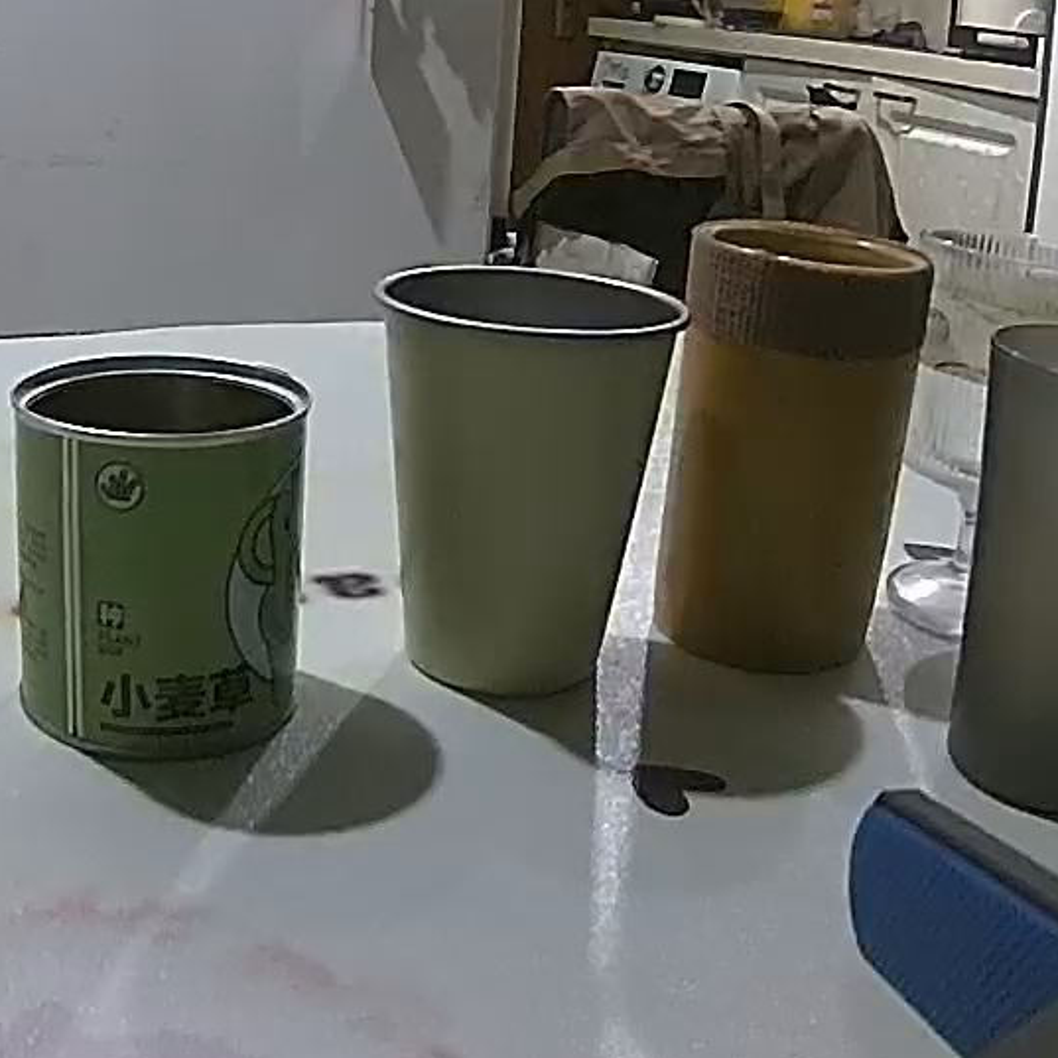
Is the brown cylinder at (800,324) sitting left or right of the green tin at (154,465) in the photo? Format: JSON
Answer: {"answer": "right"}
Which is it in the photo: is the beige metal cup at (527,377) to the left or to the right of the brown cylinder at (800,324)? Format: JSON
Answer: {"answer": "left"}
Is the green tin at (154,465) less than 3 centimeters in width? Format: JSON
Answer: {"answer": false}
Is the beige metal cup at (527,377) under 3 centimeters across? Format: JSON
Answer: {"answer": false}
